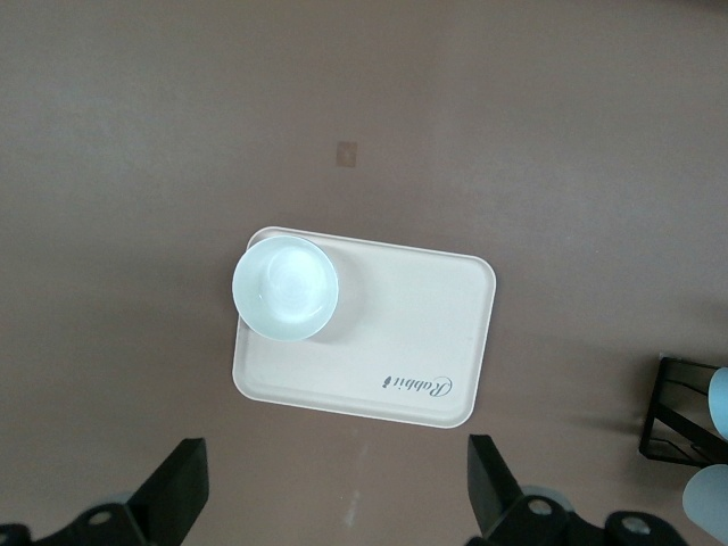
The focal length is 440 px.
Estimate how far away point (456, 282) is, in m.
0.541
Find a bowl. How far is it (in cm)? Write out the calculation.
Position in the image: (284, 278)
Opposite edges: (232, 288), (338, 288)
Size in pixels = 338 − 232 = 106 px
True size ≈ 11.9 cm
Distance from the camera = focal length × true size / size in pixels = 440 × 11.9 / 106 = 49.4 cm
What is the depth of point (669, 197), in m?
0.525
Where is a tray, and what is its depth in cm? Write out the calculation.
Position in the image: (400, 347)
Opposite edges: (349, 414), (375, 242)
Size in pixels = √((375 − 349)² + (414 − 242)²) = 174 px
True size ≈ 22.1 cm
Distance from the camera = focal length × true size / size in pixels = 440 × 22.1 / 174 = 55.9 cm
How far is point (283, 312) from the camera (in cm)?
53.4
